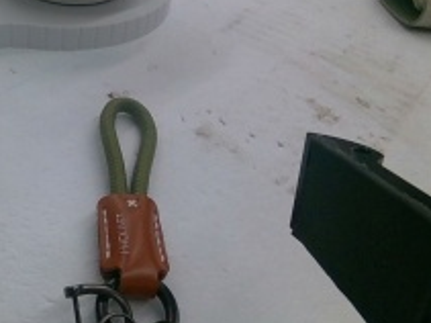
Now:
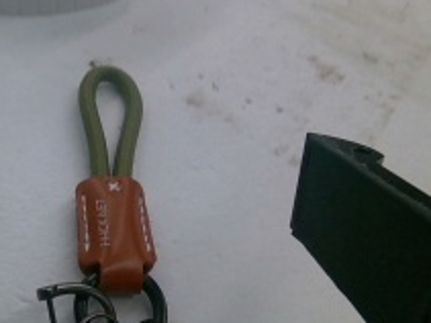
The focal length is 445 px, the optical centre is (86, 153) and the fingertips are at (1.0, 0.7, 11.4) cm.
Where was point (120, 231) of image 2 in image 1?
[138, 242]
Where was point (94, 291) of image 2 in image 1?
[115, 293]
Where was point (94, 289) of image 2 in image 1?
[115, 291]
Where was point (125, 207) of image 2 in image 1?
[142, 221]
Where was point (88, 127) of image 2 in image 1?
[108, 150]
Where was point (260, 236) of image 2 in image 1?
[261, 254]
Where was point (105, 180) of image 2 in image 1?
[124, 197]
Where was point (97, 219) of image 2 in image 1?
[117, 231]
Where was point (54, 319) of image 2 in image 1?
[78, 316]
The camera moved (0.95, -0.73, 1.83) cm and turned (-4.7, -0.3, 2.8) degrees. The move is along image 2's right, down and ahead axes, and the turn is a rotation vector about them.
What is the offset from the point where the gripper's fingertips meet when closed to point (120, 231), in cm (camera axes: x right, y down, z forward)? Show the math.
In image 1: (138, 242)
Lens distortion: small
Corrected for the turn = (138, 242) rotated by (4.7, 0.3, -2.8) degrees = (143, 202)
Disparity in y = 202 - 231 = -29 px
Pixels from centre = 202 - 153 = 49 px
Depth = (focal length × move down - pixels from centre × move ahead) / disparity = (445 × (-0.73) - 49 × 1.83) / (-29) = (-324.85 - 89.67) / (-29) = -414.52 / (-29) = 14.3 cm
Right of the camera = (x - centre x) × depth / focal length = (120 - 86) × 14.3 / 445 = 1.1 cm
Down from the camera = (y - centre y) × depth / focal length = (231 - 153) × 14.3 / 445 = 2.5 cm
Offset = (right, down, depth) - fingertips = (1.1, 2.5, 14.3) - (1.0, 0.7, 11.4) = (0.1, 1.8, 2.9) cm
Between the fingers? no
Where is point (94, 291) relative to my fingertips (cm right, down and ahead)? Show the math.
In image 1: (115, 293)
Lens distortion: small
Corrected for the turn = (115, 293) rotated by (4.7, 0.3, -2.8) degrees = (122, 252)
Disparity in y = 252 - 291 = -39 px
Pixels from centre = 252 - 153 = 99 px
Depth = (focal length × move down - pixels from centre × move ahead) / disparity = (445 × (-0.73) - 99 × 1.83) / (-39) = (-324.85 - 181.17) / (-39) = -506.02 / (-39) = 13.0 cm
Right of the camera = (x - centre x) × depth / focal length = (94 - 86) × 13.0 / 445 = 0.2 cm
Down from the camera = (y - centre y) × depth / focal length = (291 - 153) × 13.0 / 445 = 4.0 cm
Offset = (right, down, depth) - fingertips = (0.2, 4.0, 13.0) - (1.0, 0.7, 11.4) = (-0.8, 3.3, 1.6) cm
Between the fingers? no
